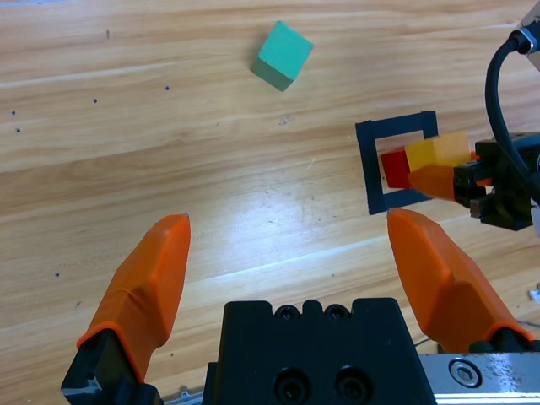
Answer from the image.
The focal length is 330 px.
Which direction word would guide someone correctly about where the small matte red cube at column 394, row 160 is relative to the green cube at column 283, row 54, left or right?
right
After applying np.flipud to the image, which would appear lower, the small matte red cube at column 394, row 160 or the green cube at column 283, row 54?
the green cube
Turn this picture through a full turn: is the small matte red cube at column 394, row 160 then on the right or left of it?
right
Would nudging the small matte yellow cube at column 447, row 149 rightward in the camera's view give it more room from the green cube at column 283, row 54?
yes
